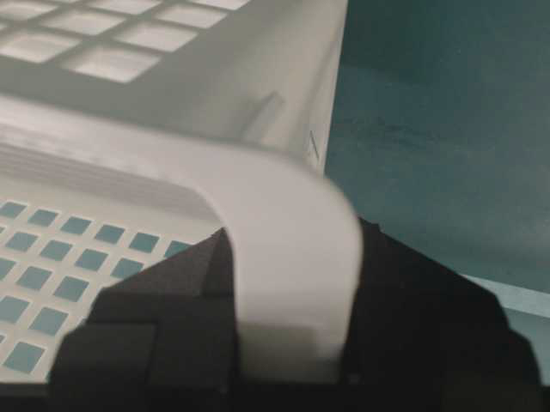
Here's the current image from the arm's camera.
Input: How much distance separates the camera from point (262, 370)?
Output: Depth: 9.5cm.
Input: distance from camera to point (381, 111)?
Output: About 20.6cm from the camera.
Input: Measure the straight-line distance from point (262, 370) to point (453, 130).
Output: Close to 13.8cm.
